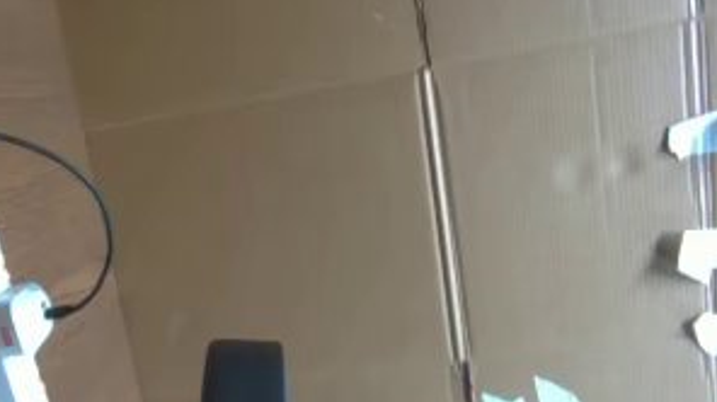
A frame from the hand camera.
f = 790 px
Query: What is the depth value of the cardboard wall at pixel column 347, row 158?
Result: 101.6 centimeters.
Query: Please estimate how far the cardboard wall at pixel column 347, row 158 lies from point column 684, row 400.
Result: 53.3 centimeters.
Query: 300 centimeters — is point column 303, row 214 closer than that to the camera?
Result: Yep.
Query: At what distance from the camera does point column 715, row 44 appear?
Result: 101.2 centimeters.
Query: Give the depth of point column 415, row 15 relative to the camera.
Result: 99.5 centimeters.
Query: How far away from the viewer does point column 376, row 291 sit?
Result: 104.3 centimeters.
